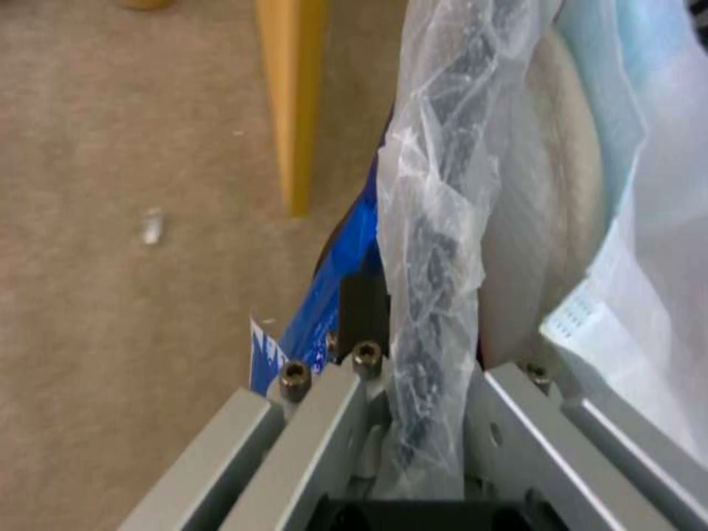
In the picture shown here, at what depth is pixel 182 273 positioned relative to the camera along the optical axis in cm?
42.7

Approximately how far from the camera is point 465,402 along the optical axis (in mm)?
97

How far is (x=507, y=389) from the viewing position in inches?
3.34

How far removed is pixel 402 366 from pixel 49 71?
0.615m

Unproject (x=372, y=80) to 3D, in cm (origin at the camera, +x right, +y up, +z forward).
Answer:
(3.3, 22.5, 57.8)

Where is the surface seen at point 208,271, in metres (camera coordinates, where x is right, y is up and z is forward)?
(-0.174, -0.004, 0.433)

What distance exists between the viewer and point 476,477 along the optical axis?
96mm

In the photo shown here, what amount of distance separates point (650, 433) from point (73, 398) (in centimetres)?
46.1

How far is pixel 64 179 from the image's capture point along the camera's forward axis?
0.438m

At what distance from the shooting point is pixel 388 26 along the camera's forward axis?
623mm

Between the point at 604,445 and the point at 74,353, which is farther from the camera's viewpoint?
the point at 74,353

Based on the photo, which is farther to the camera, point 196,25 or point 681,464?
point 196,25

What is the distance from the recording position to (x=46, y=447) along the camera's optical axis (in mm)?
349

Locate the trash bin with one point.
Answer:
[428, 244]

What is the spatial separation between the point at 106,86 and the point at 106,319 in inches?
10.17

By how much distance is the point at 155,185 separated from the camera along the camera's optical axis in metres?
0.456

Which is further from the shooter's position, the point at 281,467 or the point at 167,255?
the point at 167,255

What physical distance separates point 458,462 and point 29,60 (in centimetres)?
65.6
